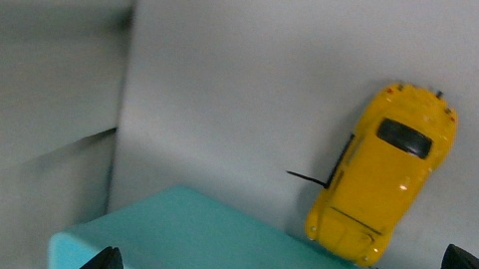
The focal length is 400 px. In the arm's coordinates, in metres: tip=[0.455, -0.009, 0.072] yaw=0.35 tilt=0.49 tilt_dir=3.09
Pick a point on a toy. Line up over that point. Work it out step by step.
Toy: at (379, 175)
Going straight down, the gripper lands at: (355, 146)
Error right in the picture ≈ 0.014 m
Error up in the picture ≈ -0.011 m
Picture right, in the arm's axes = (cos(yaw), sin(yaw)) = (cos(0.35), sin(0.35)) = (0.939, 0.343)
Picture up, in the arm's axes = (-sin(yaw), cos(yaw)) = (-0.343, 0.939)
Move = error right × picture right + error up × picture up = 0.014 × (0.939, 0.343) + (-0.011) × (-0.343, 0.939) = (0.017, -0.006) m
New position = tip + move = (0.455, -0.009) + (0.017, -0.006) = (0.472, -0.015) m
Length of the move = √(0.017² + (-0.006)²) = 0.018 m
Lined up before the move (within 0.02 m)? 0.018 < 0.02, so yes
